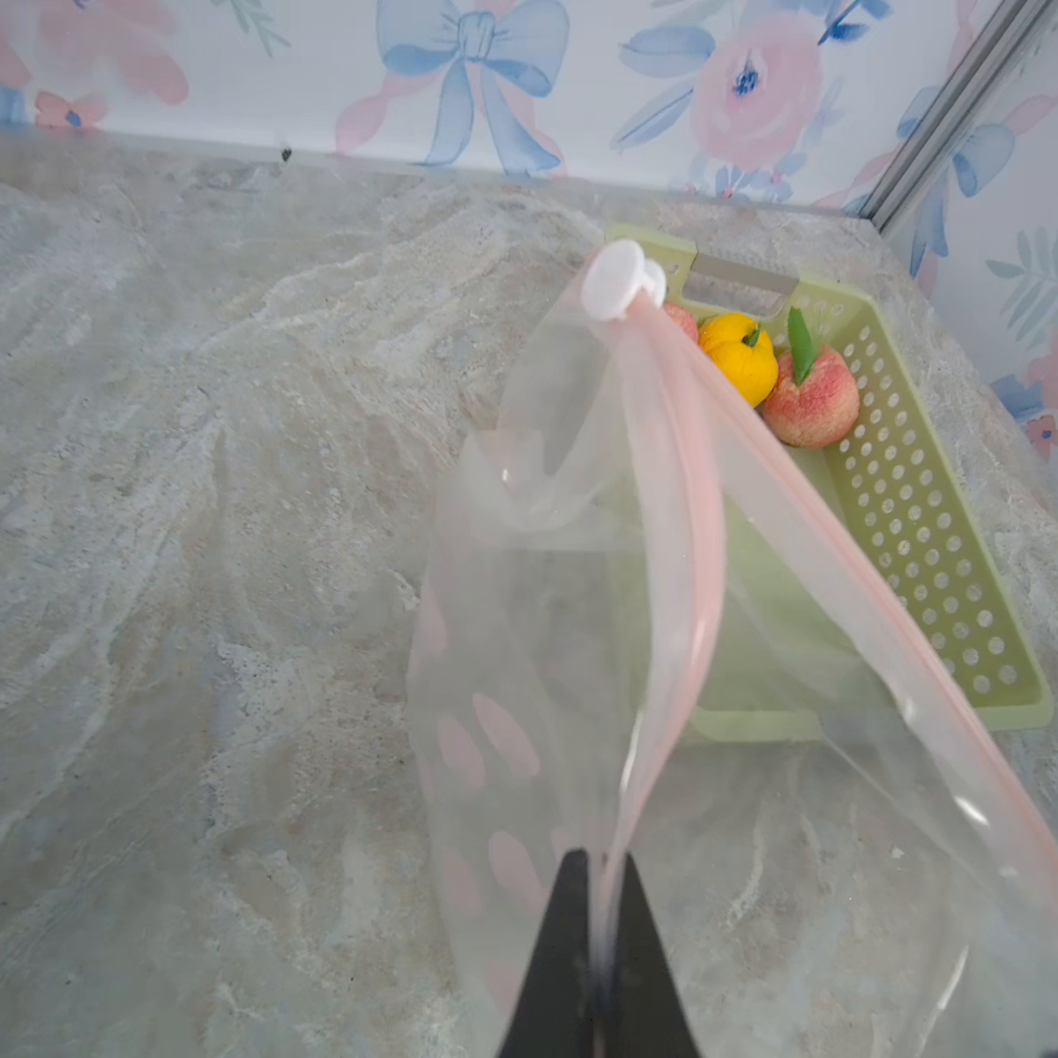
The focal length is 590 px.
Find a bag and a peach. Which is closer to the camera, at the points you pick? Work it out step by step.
Bag: at (873, 912), depth ≈ 30.1 cm
Peach: at (808, 413), depth ≈ 41.0 cm
Comparison: 30.1 < 41.0
Answer: bag
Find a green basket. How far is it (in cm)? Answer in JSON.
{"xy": [897, 501], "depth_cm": 39.7}
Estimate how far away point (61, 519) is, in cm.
26.5
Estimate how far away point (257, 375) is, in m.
0.33
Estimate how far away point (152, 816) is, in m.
0.23
